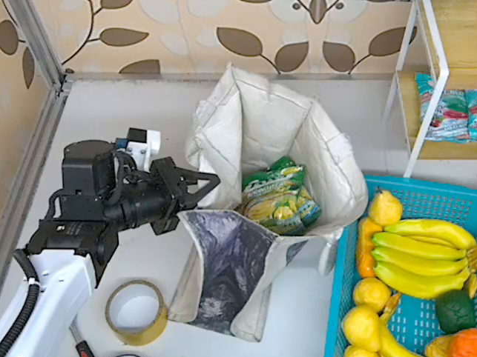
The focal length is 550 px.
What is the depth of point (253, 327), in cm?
87.6
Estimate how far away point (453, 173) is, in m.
1.06
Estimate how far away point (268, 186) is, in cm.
92.5
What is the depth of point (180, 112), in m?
0.83
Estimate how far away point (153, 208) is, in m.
0.71
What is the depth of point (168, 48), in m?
1.21
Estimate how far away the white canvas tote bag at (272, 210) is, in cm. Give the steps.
Real size ≈ 40.2 cm
Edges: (259, 335), (284, 86)
Size in the image = √((284 − 259)² + (335 − 86)²) = 250 px
Depth = focal length × real size / size in the image = 550 × 40.2 / 250 = 88.4 cm
